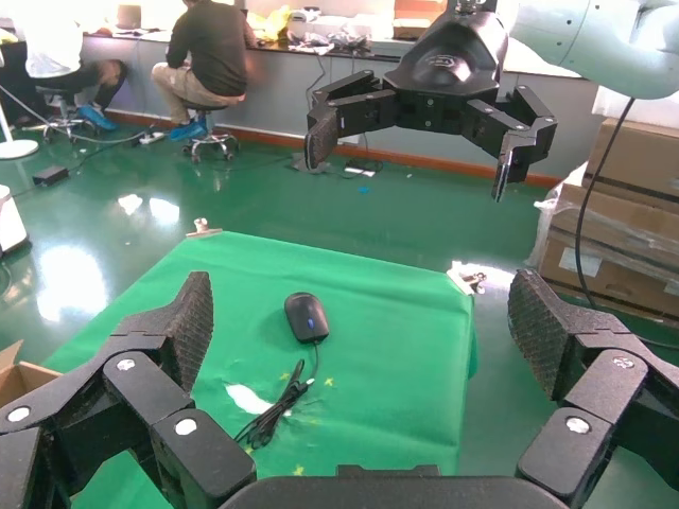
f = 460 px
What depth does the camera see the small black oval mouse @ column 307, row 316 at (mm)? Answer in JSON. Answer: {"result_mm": 723}
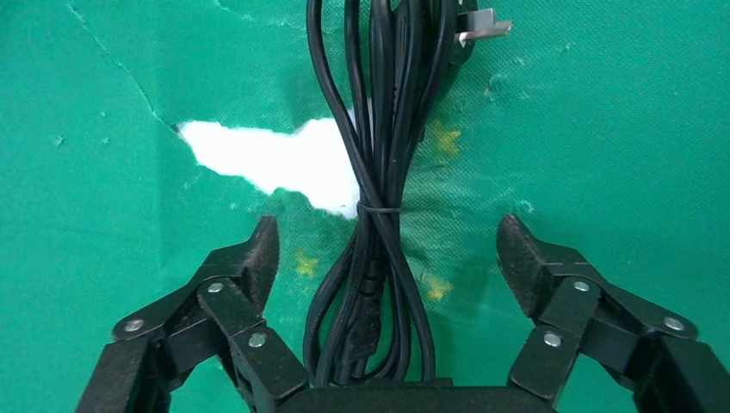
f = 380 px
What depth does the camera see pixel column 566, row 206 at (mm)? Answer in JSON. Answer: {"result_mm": 121}
